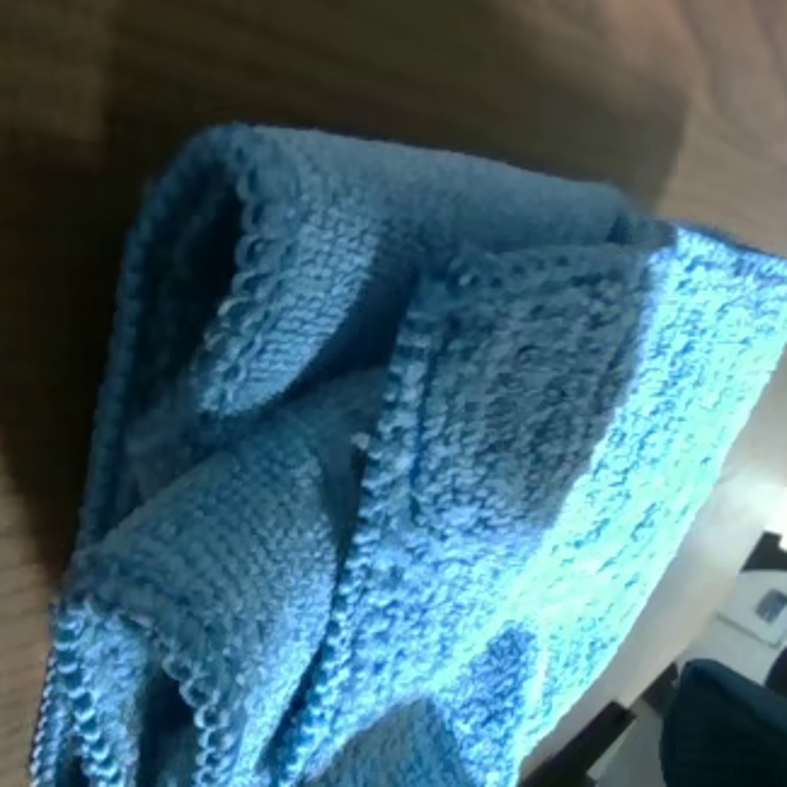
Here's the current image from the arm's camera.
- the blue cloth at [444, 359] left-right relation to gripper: Right
